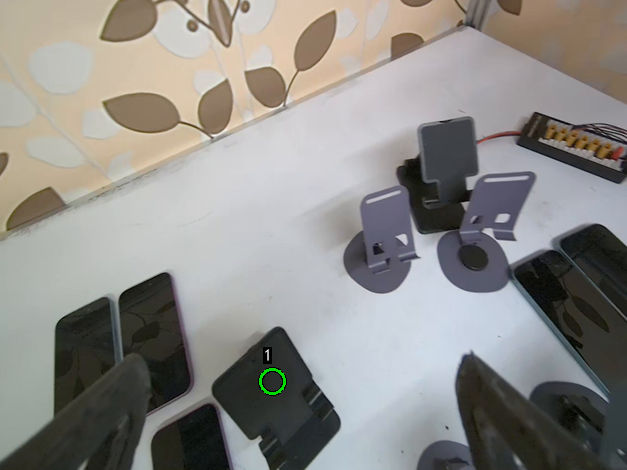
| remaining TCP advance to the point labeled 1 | 10.1cm |
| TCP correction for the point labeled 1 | 2.5cm to the left; 15.6cm down |
